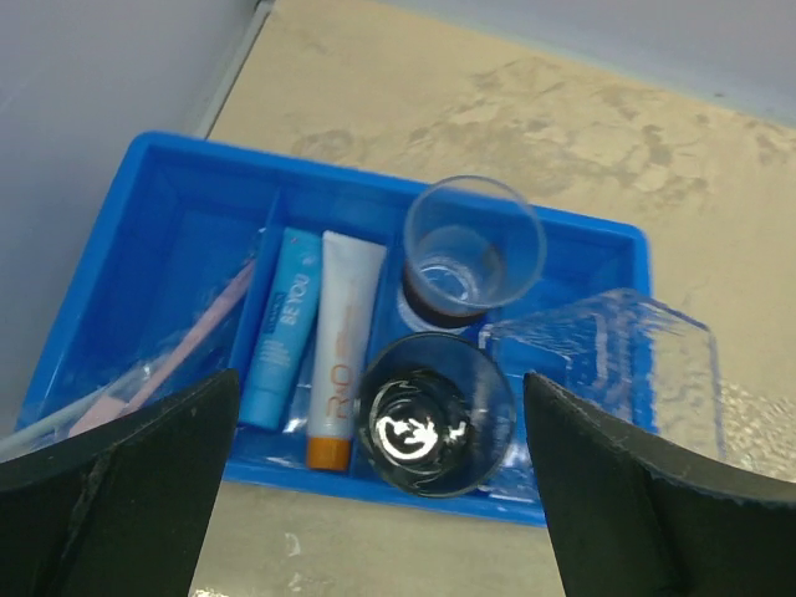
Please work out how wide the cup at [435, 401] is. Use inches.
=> 3.3 in
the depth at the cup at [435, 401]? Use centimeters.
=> 29.6 cm
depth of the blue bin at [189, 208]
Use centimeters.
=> 37.3 cm
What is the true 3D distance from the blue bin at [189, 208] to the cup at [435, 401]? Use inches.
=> 9.5 in
